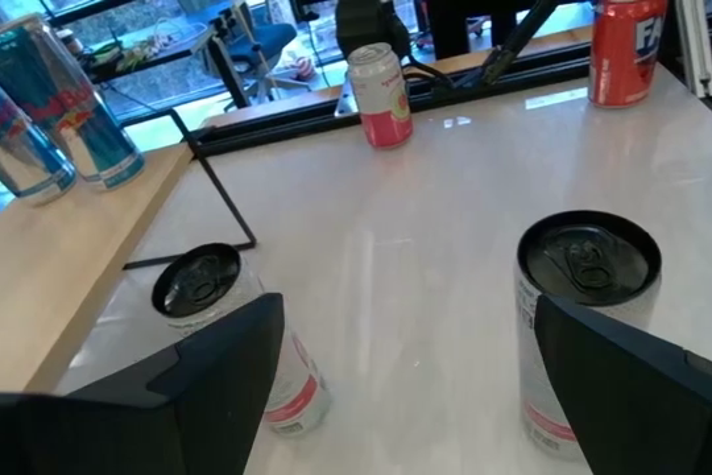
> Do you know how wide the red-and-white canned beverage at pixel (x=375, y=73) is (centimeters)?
approx. 6.3 cm
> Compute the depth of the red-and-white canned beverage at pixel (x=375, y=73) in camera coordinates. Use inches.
approx. 20.1 in
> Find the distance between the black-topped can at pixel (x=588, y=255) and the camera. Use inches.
approx. 7.2 in
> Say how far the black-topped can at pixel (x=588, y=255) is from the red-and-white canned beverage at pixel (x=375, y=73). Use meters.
approx. 0.397 m
